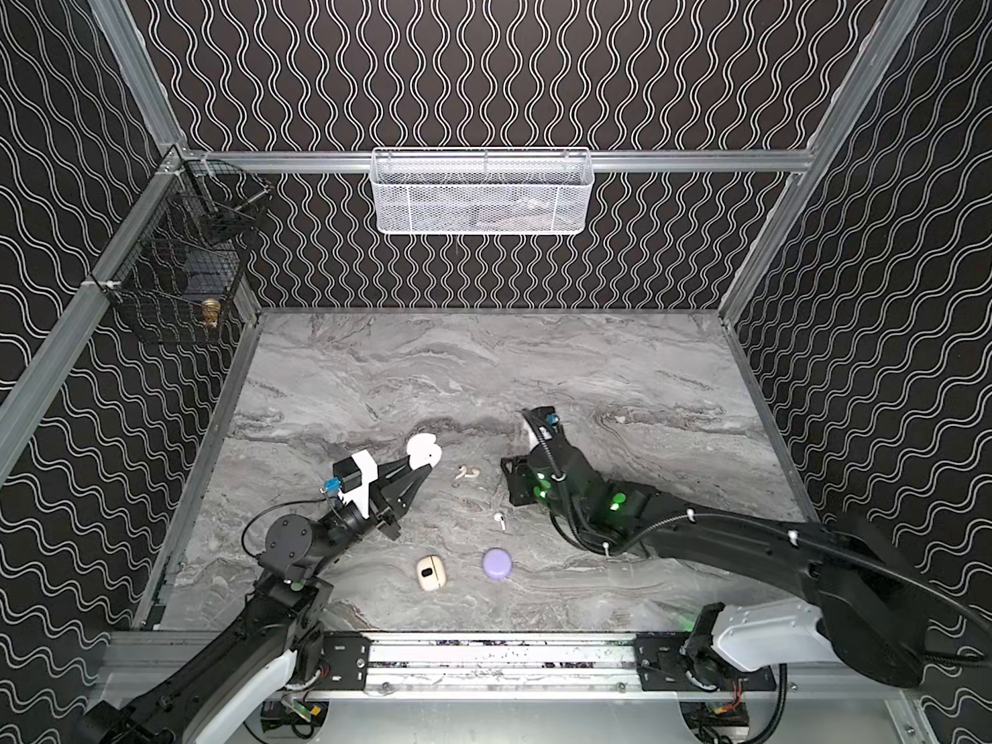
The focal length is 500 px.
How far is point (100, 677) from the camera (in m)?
0.750
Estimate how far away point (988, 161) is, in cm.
63.0
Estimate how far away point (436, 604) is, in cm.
81.8
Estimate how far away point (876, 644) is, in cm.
42.5
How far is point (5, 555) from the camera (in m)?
0.592
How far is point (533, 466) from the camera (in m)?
0.634
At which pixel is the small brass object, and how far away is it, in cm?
(210, 306), 83.1 cm
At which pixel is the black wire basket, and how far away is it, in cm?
(180, 259), 95.6 cm
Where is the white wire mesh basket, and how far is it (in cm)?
(466, 191), 103.9 cm
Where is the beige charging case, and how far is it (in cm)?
(432, 565), 83.1 cm
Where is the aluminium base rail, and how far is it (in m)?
(447, 666), 0.771 m
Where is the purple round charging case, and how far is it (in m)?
(497, 563), 0.840 m
